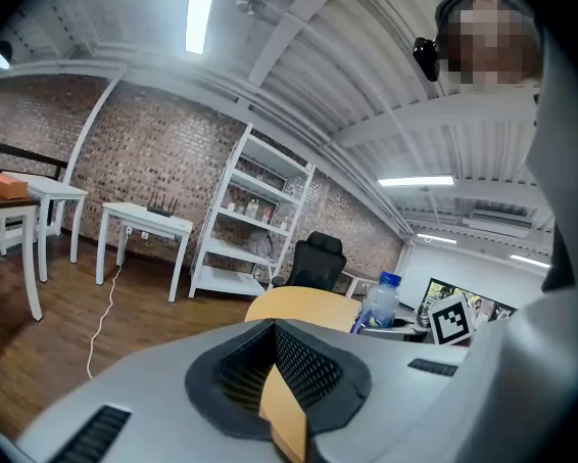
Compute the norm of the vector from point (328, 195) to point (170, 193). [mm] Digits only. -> 2816
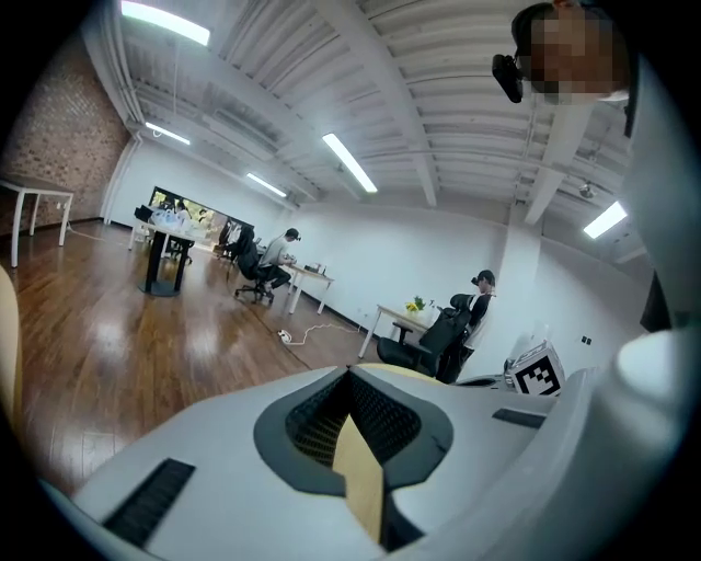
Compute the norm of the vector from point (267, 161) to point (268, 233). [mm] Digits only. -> 2667
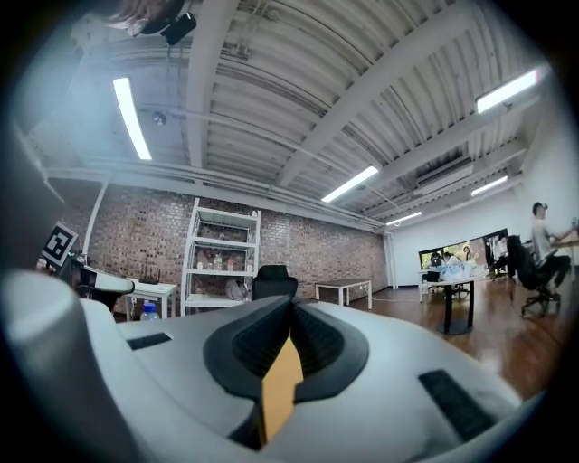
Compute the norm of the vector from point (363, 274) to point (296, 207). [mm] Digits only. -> 3259
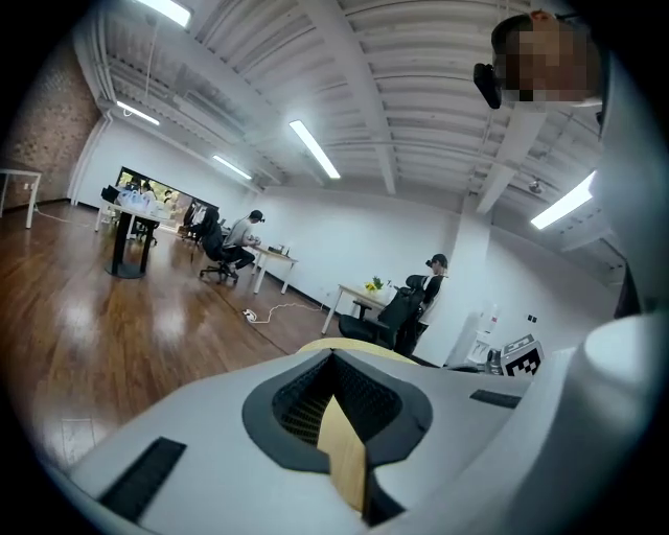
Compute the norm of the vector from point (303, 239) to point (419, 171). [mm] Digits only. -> 2889
